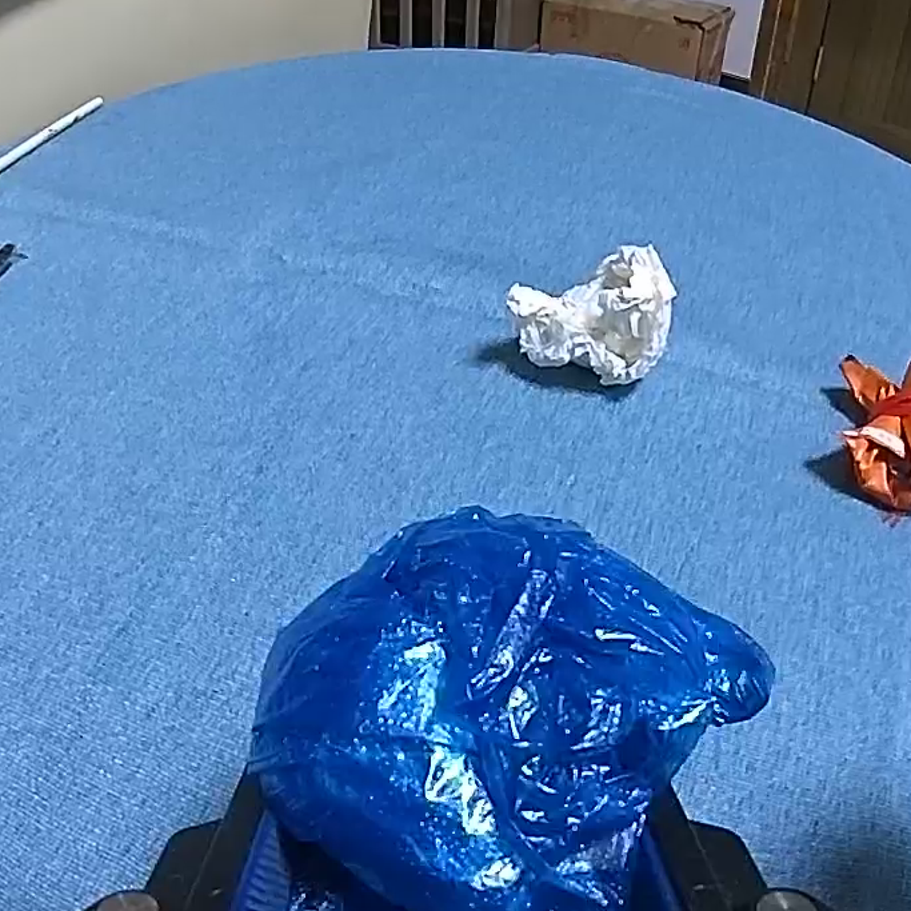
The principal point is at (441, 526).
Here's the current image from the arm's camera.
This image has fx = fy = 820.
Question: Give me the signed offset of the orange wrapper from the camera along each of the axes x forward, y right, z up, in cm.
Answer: (25.8, 16.4, 3.4)

